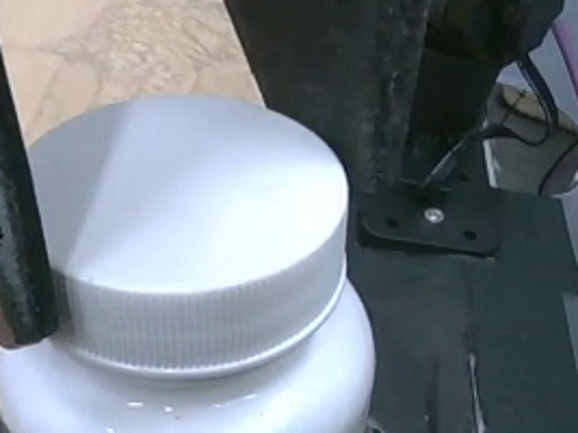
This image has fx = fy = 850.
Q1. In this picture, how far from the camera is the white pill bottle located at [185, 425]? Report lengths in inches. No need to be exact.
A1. 4 in

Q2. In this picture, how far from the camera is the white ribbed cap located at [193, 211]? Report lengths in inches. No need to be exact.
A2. 3 in

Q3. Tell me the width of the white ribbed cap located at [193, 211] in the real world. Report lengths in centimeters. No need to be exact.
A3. 3 cm

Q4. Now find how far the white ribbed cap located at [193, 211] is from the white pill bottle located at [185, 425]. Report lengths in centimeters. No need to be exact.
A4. 2 cm

